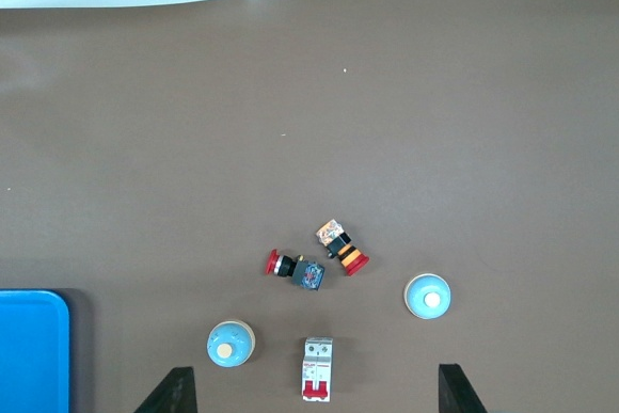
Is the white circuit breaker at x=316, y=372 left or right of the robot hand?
left
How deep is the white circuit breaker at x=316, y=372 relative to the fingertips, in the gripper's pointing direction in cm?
34.2
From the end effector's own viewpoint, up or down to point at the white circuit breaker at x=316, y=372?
down
